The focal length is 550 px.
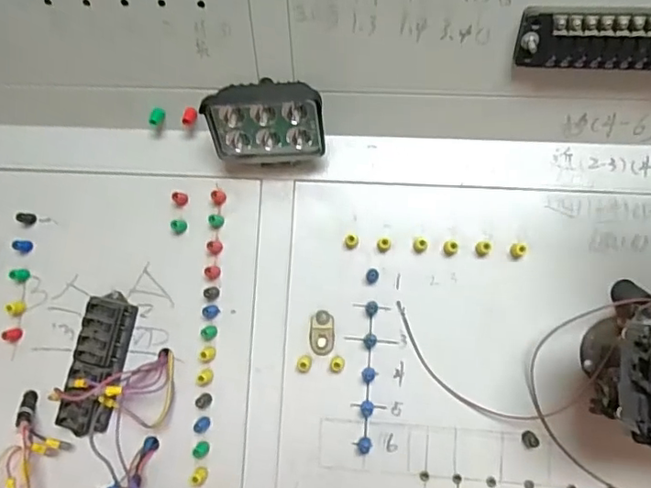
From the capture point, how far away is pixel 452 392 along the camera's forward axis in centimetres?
54.7

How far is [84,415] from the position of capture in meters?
0.550

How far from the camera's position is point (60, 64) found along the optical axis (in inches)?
21.88

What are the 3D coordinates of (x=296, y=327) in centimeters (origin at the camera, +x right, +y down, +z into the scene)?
(-3.0, 8.6, 56.4)

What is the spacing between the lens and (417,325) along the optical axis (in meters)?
0.554

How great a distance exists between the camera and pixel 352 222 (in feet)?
1.858

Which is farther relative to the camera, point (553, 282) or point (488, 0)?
point (553, 282)

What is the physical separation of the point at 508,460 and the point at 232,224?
1.194 ft

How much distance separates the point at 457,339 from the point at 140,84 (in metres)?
0.412

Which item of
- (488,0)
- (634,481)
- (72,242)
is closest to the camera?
(488,0)

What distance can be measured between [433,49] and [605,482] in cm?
44.1

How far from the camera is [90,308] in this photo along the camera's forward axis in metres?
0.554

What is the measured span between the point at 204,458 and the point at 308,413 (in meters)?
0.117

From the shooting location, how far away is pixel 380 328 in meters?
0.556

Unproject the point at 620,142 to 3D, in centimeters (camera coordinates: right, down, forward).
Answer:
(29.5, -10.1, 54.9)

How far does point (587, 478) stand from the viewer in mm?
527

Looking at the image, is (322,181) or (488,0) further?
(322,181)

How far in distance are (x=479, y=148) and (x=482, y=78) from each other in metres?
0.082

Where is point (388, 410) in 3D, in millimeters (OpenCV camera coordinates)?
(63, 167, 549)

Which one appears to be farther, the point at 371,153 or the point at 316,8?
the point at 371,153

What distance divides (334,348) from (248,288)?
0.108 meters

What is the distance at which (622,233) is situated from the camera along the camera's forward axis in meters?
0.543

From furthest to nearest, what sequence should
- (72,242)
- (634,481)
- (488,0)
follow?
(72,242) > (634,481) > (488,0)
